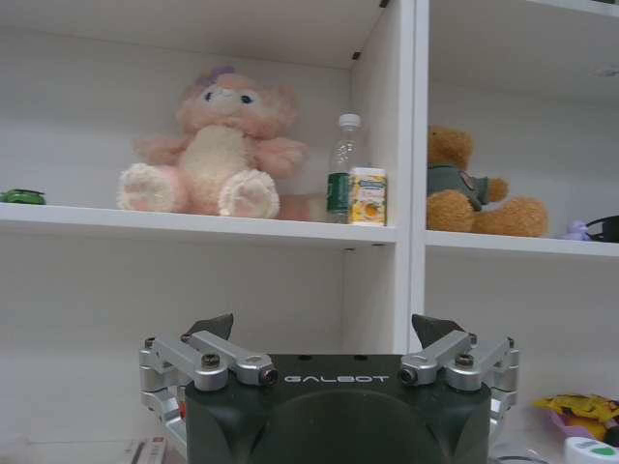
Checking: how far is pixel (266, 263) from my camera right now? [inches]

Somewhere near 26.2 in.

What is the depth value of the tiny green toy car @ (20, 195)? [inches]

Its depth is about 17.0 in.

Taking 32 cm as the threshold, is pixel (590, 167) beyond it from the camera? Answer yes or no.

yes

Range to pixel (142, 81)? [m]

Pixel (142, 81) sits about 0.652 m away.

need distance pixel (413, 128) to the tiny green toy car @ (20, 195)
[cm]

Straight line: 47.1 cm.

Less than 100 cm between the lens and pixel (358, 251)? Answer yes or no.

yes

